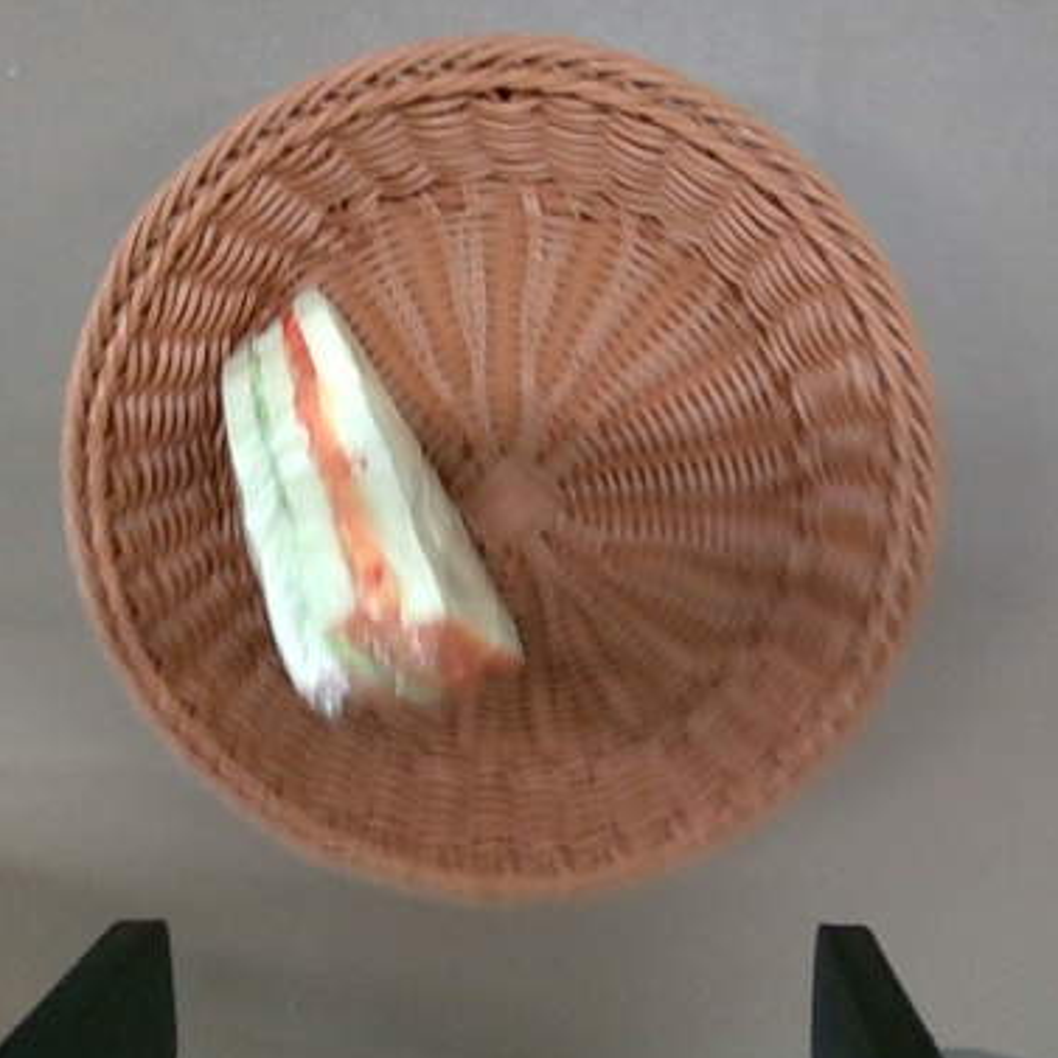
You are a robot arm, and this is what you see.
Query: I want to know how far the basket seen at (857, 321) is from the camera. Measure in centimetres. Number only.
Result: 35.2
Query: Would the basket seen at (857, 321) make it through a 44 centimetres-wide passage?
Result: Yep.
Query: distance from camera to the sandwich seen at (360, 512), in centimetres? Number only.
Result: 31.5
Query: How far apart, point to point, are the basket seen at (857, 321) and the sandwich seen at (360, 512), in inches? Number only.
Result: 6.7
